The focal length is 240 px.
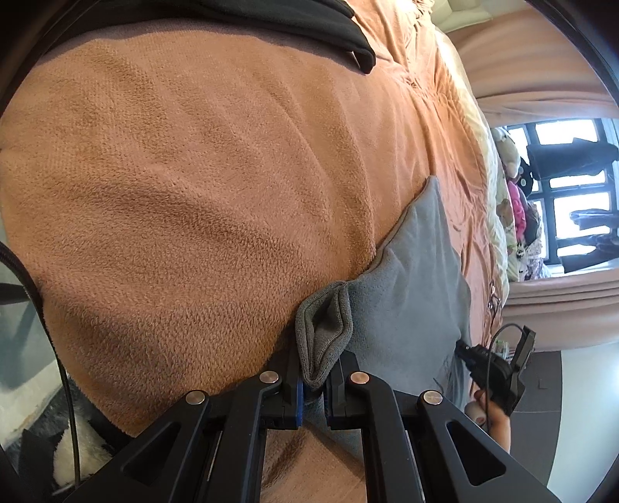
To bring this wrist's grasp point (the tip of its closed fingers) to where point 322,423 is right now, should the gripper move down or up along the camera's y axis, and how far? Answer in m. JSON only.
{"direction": "down", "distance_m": 0.046}

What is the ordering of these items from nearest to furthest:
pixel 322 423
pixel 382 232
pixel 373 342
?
pixel 322 423 < pixel 373 342 < pixel 382 232

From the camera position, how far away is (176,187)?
78mm

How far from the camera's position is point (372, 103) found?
0.695 feet

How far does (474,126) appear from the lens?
63.1 centimetres

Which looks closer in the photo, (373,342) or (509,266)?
(373,342)

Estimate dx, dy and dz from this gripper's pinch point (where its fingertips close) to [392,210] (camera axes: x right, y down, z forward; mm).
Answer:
(74, -85, 70)

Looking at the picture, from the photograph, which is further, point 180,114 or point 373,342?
point 373,342

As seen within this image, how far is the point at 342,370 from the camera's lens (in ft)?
0.282

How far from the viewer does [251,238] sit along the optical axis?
100 millimetres

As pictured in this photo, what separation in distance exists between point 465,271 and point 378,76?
42.6 centimetres

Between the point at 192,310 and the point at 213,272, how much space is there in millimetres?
17

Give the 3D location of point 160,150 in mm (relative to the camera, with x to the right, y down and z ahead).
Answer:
(-60, -46, 73)

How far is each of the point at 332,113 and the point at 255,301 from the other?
149 millimetres

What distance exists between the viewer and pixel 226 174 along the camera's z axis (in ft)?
0.307

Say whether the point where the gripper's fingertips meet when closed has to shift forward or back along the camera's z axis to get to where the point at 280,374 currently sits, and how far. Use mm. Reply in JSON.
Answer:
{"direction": "back", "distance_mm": 50}

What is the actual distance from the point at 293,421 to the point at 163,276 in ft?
0.220

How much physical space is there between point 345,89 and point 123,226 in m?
0.212

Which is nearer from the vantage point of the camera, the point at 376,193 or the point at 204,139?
the point at 204,139

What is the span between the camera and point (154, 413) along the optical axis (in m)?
0.062

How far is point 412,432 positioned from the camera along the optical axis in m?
0.061

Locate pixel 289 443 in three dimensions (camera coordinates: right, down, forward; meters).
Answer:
(-0.011, 0.089, 0.095)

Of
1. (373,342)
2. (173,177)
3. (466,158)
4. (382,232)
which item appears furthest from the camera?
(466,158)

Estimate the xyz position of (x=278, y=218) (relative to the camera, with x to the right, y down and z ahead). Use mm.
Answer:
(-15, -23, 111)

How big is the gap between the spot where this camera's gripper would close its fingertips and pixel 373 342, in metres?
0.041

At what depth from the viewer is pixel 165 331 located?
72mm

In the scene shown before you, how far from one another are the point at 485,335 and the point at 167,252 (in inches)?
36.50
